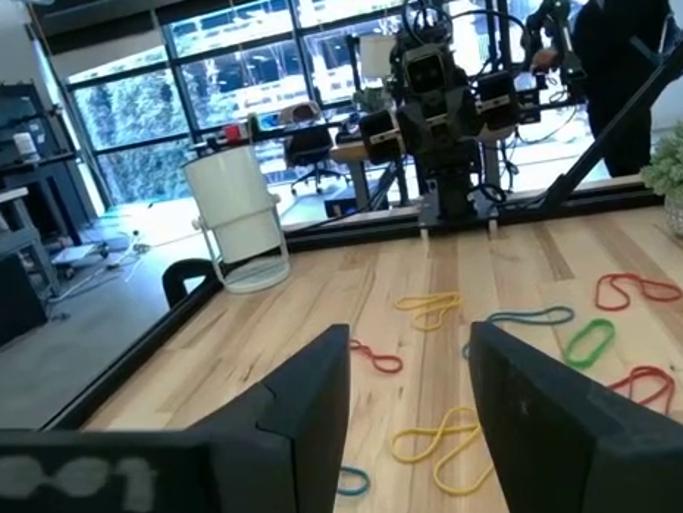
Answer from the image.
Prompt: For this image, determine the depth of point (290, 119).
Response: Roughly 418 centimeters

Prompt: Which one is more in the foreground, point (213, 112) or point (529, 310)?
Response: Point (529, 310)

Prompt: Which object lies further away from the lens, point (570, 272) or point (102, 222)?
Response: Point (102, 222)

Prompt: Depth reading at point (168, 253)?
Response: Roughly 411 centimeters

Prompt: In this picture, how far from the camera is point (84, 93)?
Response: Roughly 452 centimeters

